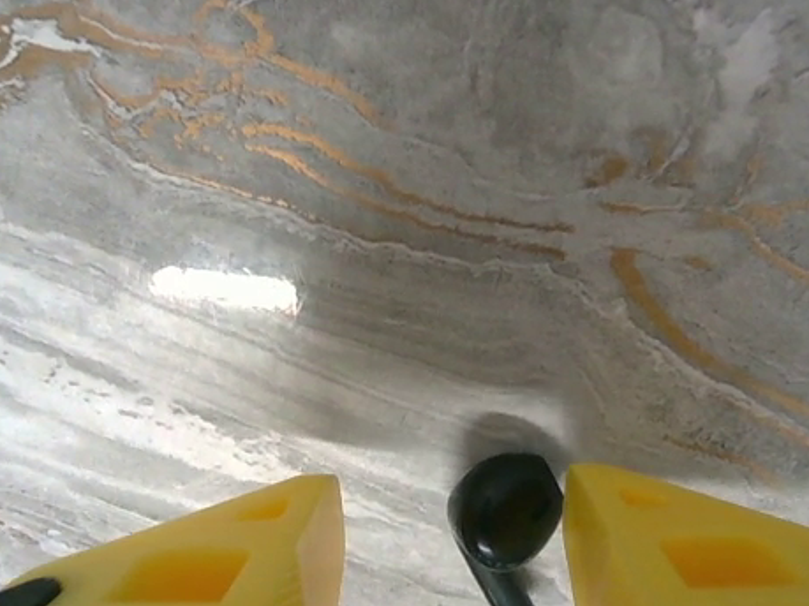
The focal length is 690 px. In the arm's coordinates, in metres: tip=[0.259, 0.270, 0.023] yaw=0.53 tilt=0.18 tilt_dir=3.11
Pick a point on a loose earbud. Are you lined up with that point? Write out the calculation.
Loose earbud: pixel (504, 513)
Spot straight below the gripper: (459, 467)
Error right in the picture ≈ 0.007 m
Error up in the picture ≈ -0.004 m
Picture right, in the arm's axes = (cos(yaw), sin(yaw)) = (cos(0.53), sin(0.53)) = (0.863, 0.506)
Picture up, in the arm's axes = (-sin(yaw), cos(yaw)) = (-0.506, 0.863)
Move = error right × picture right + error up × picture up = 0.007 × (0.863, 0.506) + (-0.004) × (-0.506, 0.863) = (0.008, 0.000) m
Target = tip + move = (0.259, 0.270) + (0.008, 0.000) = (0.267, 0.270) m
Distance to move = √(0.008² + 0.000²) = 0.008 m
Lined up (within 0.02 m)? 0.008 < 0.02, so yes
